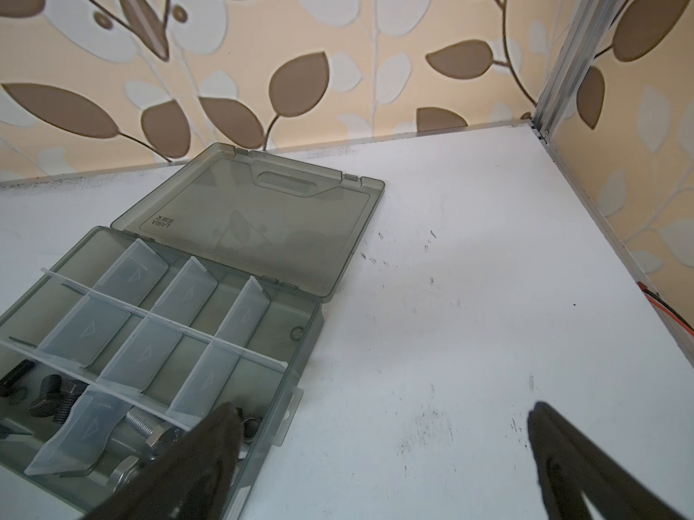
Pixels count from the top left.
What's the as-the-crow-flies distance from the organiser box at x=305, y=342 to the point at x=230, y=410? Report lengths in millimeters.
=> 195 mm
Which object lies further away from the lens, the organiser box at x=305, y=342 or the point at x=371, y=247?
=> the point at x=371, y=247
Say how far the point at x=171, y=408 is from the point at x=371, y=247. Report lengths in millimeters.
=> 250 mm
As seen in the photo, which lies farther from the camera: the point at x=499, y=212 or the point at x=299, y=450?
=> the point at x=499, y=212
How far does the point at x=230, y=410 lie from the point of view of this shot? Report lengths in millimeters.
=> 97 mm
